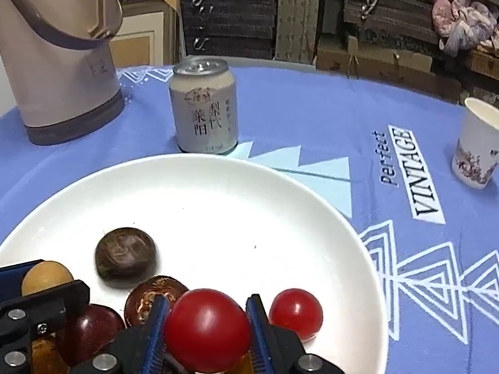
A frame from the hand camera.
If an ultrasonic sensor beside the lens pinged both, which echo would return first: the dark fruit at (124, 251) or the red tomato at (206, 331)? the red tomato
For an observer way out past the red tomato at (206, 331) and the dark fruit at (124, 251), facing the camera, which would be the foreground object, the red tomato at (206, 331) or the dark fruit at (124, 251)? the dark fruit
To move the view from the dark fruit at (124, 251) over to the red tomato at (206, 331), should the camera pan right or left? right
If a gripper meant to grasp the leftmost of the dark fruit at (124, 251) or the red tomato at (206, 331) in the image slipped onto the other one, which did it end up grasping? the red tomato
